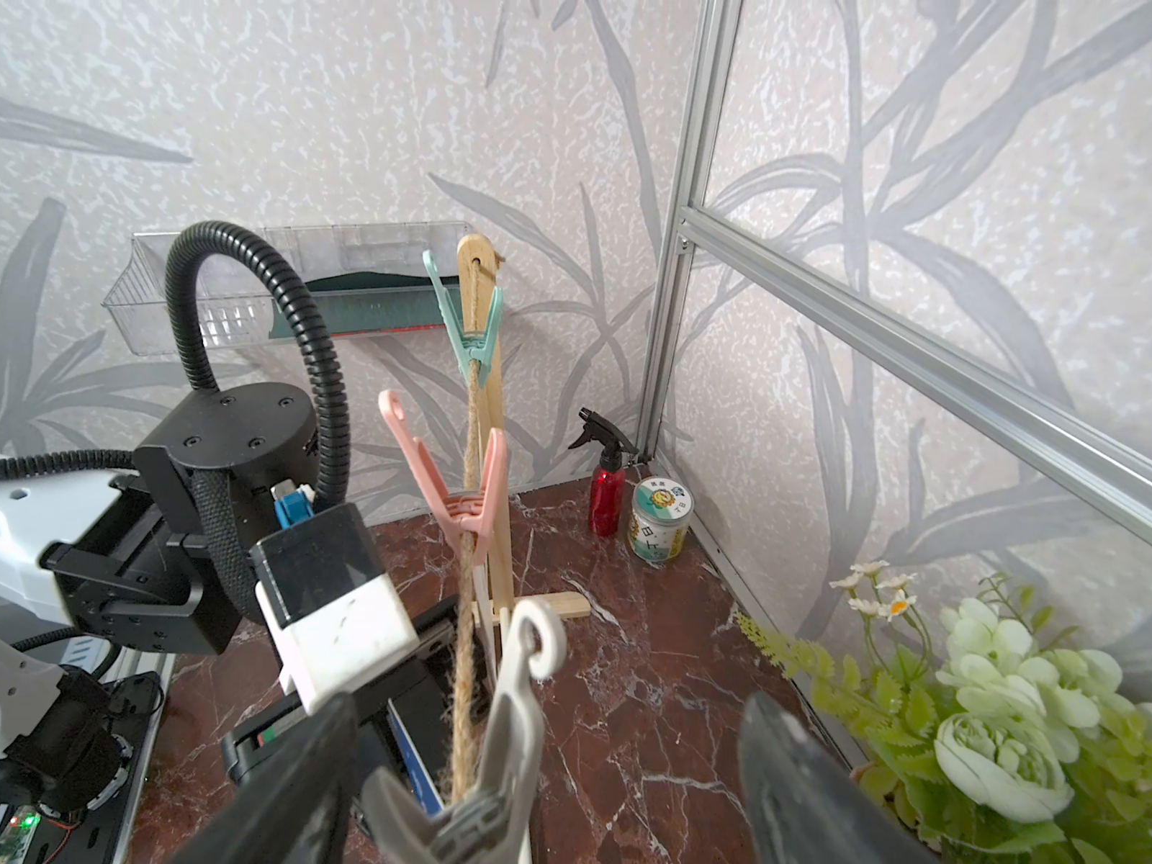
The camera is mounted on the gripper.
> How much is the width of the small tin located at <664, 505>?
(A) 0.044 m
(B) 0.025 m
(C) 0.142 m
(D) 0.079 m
(D) 0.079 m
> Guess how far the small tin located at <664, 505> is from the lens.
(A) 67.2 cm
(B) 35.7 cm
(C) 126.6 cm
(A) 67.2 cm
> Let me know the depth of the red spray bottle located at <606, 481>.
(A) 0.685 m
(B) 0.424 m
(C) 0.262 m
(A) 0.685 m
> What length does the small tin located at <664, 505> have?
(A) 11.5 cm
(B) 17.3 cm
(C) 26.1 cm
(A) 11.5 cm
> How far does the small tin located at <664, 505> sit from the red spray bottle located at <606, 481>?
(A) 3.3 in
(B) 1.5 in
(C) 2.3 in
(A) 3.3 in
